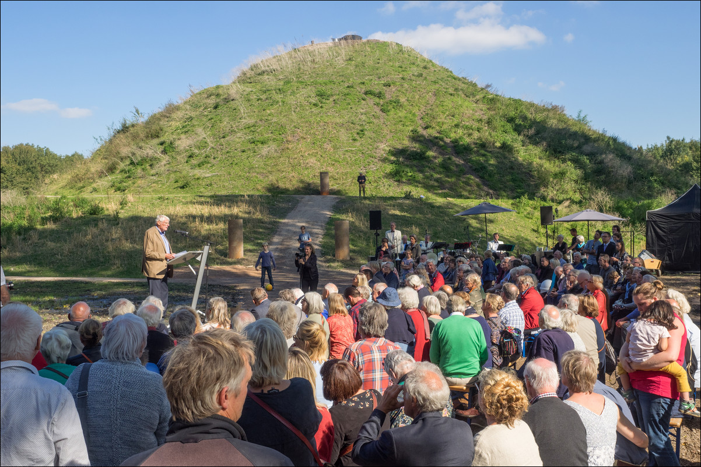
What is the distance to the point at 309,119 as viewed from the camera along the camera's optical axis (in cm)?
3950

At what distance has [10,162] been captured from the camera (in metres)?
60.5

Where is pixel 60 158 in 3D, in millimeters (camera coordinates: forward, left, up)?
(72375, 39476, 10196)

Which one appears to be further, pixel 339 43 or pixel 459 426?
pixel 339 43

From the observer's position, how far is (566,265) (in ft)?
31.7

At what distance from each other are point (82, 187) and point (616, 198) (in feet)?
110

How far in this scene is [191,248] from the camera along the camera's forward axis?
2067cm

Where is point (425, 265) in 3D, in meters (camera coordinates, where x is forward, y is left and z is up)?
(11.69, -1.65, -0.70)

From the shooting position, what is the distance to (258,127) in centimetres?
3912

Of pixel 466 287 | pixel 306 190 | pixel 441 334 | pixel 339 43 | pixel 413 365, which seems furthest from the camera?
pixel 339 43

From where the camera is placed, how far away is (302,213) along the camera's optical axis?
87.7 ft

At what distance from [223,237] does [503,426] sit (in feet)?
66.7

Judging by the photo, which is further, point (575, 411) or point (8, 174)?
point (8, 174)

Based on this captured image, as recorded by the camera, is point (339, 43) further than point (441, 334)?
Yes

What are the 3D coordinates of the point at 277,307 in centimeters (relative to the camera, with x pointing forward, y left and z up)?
(496, 68, -69)

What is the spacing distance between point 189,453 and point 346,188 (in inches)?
1212

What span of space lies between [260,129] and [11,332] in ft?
123

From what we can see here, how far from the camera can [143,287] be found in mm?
15344

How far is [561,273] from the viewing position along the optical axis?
381 inches

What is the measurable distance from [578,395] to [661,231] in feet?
59.0

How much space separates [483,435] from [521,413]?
24cm

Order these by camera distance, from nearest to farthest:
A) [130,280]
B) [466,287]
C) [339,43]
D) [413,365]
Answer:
[413,365] < [466,287] < [130,280] < [339,43]

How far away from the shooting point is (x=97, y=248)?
20703mm
